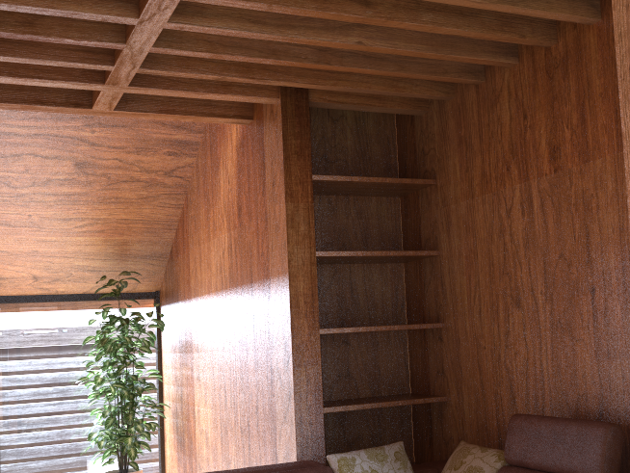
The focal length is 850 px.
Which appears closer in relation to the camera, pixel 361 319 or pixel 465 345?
pixel 465 345

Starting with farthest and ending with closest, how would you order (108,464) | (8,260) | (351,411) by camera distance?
(108,464) → (8,260) → (351,411)

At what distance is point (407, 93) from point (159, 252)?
2915 millimetres

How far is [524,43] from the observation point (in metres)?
3.53

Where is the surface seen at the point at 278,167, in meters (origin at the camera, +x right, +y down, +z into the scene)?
(-0.17, -0.34, 4.24)

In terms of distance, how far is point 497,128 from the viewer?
3.94 m

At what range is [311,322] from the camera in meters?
4.13

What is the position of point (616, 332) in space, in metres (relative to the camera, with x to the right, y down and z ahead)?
(1.15, 0.37, 3.17)

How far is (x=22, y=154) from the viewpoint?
5417mm

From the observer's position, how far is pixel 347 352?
463cm

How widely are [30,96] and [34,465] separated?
10.8 ft

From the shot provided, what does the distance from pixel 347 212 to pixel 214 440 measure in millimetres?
1743

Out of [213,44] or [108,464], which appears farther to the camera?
[108,464]

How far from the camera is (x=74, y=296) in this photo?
667 cm

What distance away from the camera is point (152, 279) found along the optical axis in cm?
675

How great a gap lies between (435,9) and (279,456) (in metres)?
2.27

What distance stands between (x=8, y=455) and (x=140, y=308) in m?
1.40

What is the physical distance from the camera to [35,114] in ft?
17.0

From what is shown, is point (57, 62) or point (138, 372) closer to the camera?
point (57, 62)

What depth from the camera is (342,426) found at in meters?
4.56

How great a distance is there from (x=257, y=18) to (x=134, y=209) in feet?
9.71

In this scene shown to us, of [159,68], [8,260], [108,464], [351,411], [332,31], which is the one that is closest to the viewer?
[332,31]

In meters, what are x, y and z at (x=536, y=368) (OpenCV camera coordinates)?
(0.96, 0.58, 3.65)
